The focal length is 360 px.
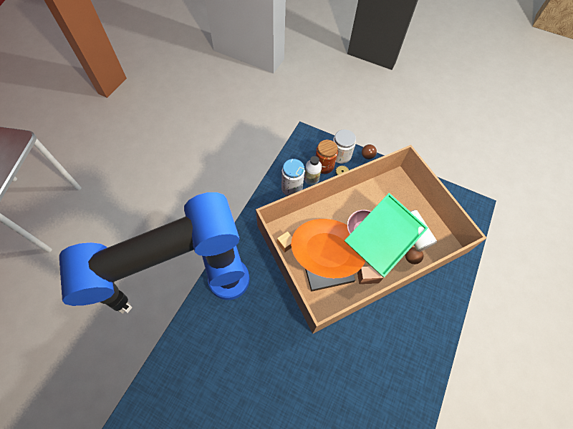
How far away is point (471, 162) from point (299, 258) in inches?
63.56

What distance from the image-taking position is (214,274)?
36.82 inches

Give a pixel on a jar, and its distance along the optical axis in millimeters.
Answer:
(292,176), 1183 millimeters

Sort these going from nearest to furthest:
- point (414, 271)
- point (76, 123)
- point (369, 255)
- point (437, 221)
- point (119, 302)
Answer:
point (119, 302)
point (369, 255)
point (414, 271)
point (437, 221)
point (76, 123)

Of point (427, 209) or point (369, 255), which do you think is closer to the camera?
point (369, 255)

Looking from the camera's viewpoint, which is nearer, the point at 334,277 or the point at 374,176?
the point at 334,277

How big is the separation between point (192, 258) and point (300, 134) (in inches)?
34.93

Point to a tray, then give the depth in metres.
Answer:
(385, 234), 1.113 metres

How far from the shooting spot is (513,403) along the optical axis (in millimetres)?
1598

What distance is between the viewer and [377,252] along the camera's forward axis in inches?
43.44

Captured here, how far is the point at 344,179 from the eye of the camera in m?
1.240

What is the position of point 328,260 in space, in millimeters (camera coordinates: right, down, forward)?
(131, 144, 1124)

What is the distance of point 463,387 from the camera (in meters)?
1.622

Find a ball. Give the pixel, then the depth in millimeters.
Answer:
[414, 256], 1147 millimeters

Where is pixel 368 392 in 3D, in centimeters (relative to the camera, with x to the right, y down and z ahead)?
(23.0, 50.2, 101.3)

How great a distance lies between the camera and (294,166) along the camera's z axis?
119.6cm

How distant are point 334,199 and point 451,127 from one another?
145.5cm

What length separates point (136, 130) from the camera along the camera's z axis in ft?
7.368

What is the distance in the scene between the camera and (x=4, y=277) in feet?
5.892

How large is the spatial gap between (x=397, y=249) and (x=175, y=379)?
753mm
